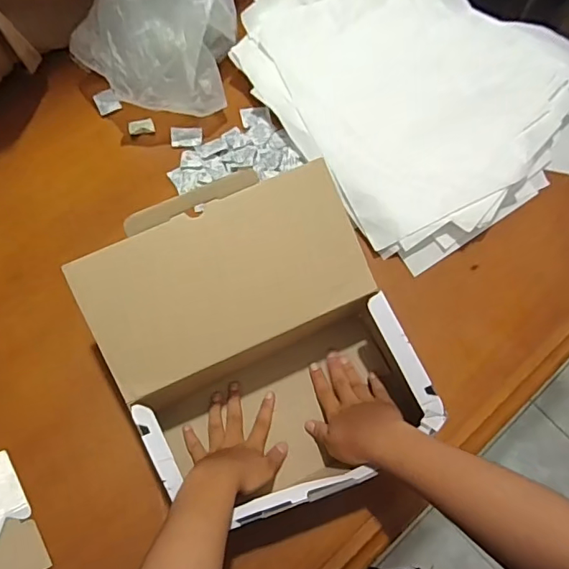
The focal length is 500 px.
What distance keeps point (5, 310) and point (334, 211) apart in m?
0.41

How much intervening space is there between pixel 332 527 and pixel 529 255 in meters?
0.43

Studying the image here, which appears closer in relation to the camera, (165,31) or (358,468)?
(358,468)

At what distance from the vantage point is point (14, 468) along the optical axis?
532 millimetres

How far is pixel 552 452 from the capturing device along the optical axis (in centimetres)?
132.0

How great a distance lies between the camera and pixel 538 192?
70.7cm

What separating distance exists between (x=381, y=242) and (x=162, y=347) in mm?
311

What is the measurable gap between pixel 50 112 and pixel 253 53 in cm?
28.5

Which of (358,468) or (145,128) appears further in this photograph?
(145,128)

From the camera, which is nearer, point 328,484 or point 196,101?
point 328,484

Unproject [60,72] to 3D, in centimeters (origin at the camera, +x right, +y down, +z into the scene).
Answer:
(-31.0, -28.2, 73.6)

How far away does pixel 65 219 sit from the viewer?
658mm

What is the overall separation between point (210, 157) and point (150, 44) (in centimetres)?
14.1

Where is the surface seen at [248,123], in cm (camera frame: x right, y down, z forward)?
(-5.1, -21.0, 72.4)

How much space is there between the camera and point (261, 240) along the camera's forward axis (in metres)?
0.51

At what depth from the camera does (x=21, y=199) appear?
0.67 metres

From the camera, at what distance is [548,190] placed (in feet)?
2.33

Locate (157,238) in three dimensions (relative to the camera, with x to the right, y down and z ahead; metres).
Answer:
(-0.124, -0.039, 0.496)

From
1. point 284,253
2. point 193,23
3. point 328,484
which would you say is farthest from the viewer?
point 193,23

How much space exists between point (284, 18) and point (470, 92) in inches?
10.38

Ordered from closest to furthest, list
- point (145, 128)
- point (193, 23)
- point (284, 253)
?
point (284, 253) → point (193, 23) → point (145, 128)

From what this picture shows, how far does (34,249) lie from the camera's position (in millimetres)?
637

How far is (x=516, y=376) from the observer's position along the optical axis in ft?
1.97
